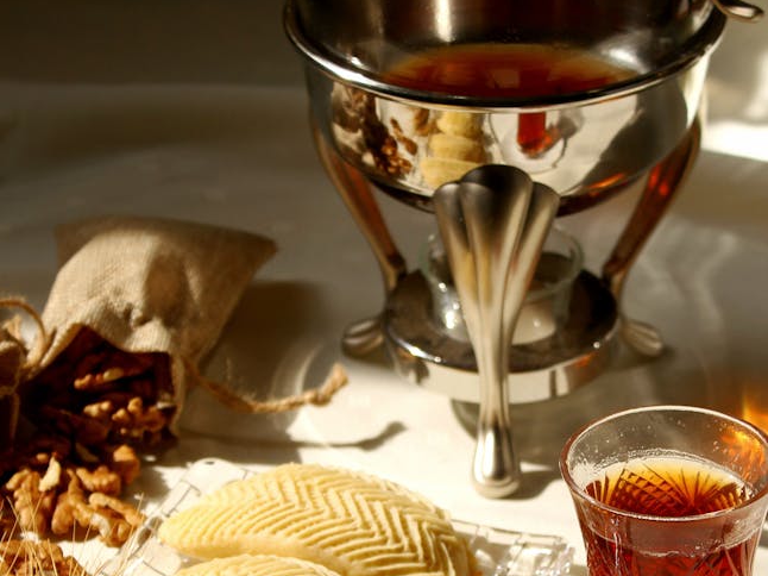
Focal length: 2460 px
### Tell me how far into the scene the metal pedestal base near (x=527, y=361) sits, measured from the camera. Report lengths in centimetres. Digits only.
93.0

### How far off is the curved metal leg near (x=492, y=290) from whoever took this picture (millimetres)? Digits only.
870

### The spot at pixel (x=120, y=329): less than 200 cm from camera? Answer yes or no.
Yes

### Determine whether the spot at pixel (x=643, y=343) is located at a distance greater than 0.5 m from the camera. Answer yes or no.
Yes

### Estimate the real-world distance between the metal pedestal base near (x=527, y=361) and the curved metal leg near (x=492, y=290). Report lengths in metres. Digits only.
0.065

